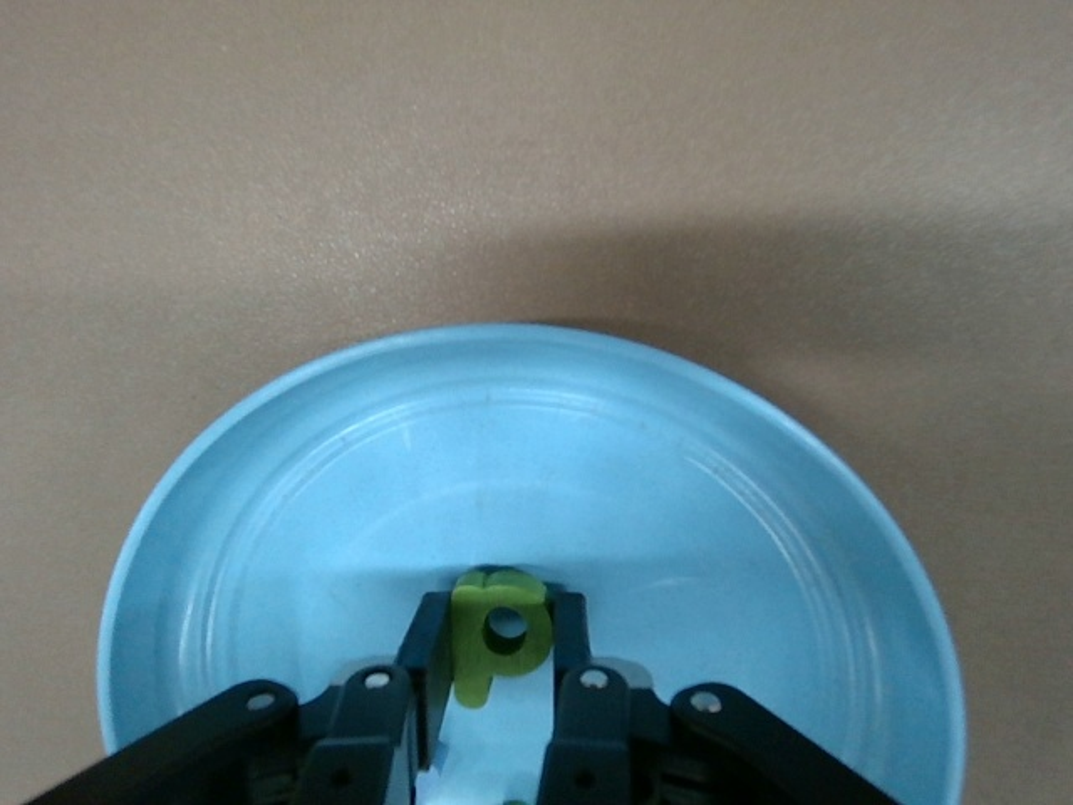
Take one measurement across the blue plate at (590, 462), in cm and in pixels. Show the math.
True span ≈ 17.0 cm
Edge pixels: (135, 524), (926, 578)
Span in the image = √((926 − 135)² + (578 − 524)²) = 793 px
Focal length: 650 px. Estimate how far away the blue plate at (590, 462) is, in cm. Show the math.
Distance from the camera = focal length × true span ÷ span in the image = 650 × 17.0 ÷ 793 = 13.9 cm
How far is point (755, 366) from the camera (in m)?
0.152
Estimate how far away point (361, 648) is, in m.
0.171
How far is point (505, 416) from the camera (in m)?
0.151
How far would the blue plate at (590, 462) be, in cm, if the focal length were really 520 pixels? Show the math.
Distance from the camera = focal length × true span ÷ span in the image = 520 × 17.0 ÷ 793 = 11.1 cm
